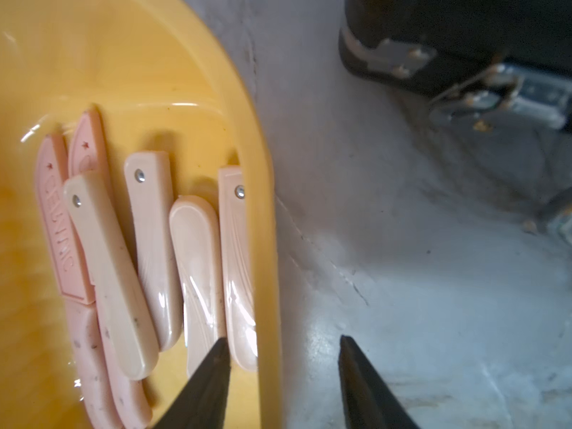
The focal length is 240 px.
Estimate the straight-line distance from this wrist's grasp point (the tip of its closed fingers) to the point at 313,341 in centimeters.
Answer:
4.1

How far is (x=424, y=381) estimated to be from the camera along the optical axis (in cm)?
12.7

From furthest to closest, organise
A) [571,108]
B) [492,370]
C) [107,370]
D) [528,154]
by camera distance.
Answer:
[107,370]
[492,370]
[528,154]
[571,108]

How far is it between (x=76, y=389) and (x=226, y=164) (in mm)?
184

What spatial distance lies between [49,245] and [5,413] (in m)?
0.096

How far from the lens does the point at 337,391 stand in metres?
0.135

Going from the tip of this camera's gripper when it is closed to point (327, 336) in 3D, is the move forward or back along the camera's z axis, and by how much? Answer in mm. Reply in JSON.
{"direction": "forward", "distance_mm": 34}

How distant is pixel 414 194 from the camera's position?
0.357 feet

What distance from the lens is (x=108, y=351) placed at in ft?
0.466

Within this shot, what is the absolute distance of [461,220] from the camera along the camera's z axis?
4.26 inches

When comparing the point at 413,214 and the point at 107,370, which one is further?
the point at 107,370

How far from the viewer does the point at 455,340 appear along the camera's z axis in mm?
120

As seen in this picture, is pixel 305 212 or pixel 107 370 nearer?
pixel 305 212

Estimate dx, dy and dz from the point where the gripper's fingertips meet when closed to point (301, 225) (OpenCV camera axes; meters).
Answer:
(0.007, -0.045, 0.025)

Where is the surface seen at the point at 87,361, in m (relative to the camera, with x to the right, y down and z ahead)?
(-0.119, 0.082, 0.145)

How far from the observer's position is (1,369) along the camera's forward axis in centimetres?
14.0

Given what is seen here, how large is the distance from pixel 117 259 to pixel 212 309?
54 mm

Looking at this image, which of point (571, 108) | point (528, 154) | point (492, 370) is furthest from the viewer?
point (492, 370)

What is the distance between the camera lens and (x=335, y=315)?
4.98 inches

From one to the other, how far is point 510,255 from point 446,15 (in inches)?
4.06

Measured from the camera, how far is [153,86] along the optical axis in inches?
4.34

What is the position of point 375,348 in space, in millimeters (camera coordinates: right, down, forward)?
(47, 66, 127)

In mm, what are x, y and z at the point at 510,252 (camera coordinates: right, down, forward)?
(101, 16, 108)

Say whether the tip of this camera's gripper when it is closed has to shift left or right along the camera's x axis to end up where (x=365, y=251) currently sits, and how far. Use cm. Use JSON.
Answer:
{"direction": "right", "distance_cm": 3.8}

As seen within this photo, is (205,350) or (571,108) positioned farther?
(205,350)
